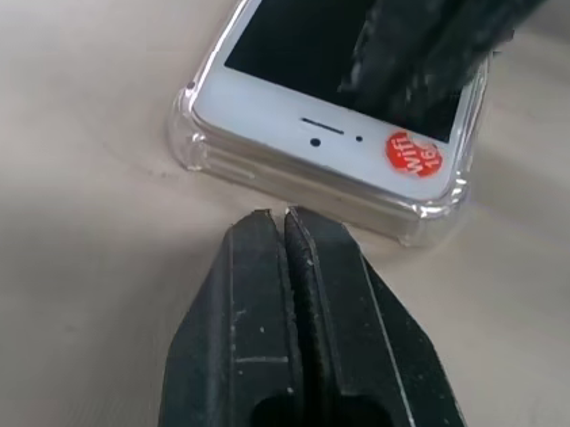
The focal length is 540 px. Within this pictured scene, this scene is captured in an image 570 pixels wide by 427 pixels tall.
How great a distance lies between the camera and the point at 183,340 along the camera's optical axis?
6.4 cm

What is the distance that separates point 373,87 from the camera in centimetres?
10.7

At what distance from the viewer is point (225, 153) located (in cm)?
10.7

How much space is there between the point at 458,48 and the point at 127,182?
6.7 cm

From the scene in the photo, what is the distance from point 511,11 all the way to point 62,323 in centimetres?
9.1

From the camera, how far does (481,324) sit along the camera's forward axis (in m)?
0.105

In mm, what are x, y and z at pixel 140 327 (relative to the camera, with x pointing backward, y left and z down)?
(-92, 26, 20)

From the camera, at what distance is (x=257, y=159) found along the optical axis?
0.348 ft

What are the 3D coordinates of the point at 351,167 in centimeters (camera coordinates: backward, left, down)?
(-10.5, -1.3, -0.9)

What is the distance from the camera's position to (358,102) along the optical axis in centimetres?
11.1

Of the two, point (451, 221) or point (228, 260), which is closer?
point (228, 260)

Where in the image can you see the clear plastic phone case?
[191,144]

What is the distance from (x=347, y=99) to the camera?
0.113m

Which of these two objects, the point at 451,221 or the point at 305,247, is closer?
the point at 305,247

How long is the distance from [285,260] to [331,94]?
0.048m

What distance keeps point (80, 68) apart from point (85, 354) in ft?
0.216

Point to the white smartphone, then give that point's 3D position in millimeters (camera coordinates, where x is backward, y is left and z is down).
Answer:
(335,82), at (-115, -10, -28)

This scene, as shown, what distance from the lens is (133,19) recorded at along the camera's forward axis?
5.00 inches
